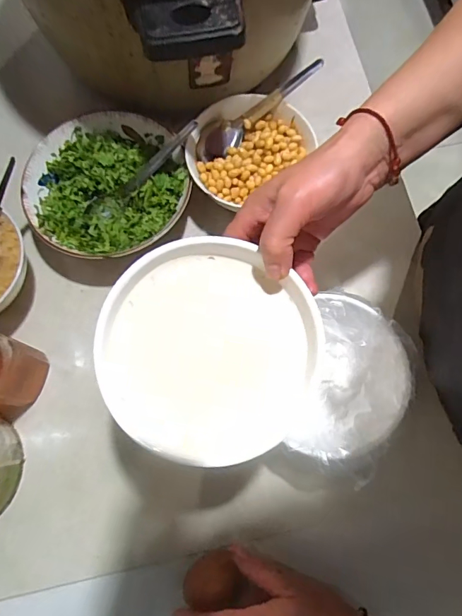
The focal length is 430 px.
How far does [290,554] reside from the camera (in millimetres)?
415

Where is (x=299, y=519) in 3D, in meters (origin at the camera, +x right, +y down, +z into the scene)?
(0.068, 0.210, 0.424)

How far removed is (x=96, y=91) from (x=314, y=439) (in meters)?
0.48

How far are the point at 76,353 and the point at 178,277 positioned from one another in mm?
226

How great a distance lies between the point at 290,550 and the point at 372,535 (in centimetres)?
8.2

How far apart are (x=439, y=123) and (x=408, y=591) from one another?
40.9 cm

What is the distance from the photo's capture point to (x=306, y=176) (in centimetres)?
27.7

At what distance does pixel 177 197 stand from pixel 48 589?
412mm

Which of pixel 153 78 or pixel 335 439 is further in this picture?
pixel 153 78

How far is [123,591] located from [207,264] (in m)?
0.33

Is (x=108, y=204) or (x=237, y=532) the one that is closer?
(x=237, y=532)

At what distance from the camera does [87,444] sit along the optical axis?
451 millimetres

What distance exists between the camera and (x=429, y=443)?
43.7 cm

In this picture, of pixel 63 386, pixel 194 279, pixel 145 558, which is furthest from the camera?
pixel 63 386

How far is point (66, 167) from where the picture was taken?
1.578ft

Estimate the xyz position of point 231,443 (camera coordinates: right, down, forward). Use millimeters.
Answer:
(0, 87, 275)

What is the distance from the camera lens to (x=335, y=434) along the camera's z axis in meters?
0.39

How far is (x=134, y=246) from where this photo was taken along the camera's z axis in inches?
17.85

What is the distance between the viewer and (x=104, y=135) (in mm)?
496

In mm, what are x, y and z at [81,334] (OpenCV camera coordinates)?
(-169, 30, 483)

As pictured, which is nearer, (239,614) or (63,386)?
(239,614)

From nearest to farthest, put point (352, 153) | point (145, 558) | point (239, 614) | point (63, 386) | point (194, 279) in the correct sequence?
point (352, 153) → point (194, 279) → point (239, 614) → point (145, 558) → point (63, 386)

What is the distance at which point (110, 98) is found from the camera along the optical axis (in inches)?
20.64
